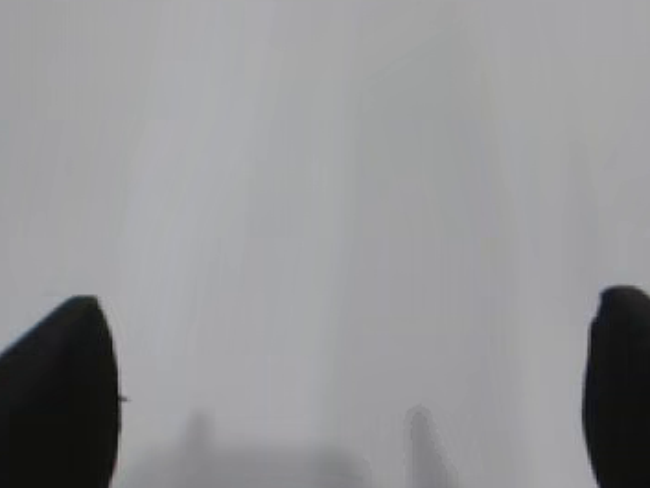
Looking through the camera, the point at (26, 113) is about 34.8 cm away.
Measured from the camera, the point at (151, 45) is 36.6 cm away.
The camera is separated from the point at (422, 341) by 29.9 cm.
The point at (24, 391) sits 9.5 cm from the camera.
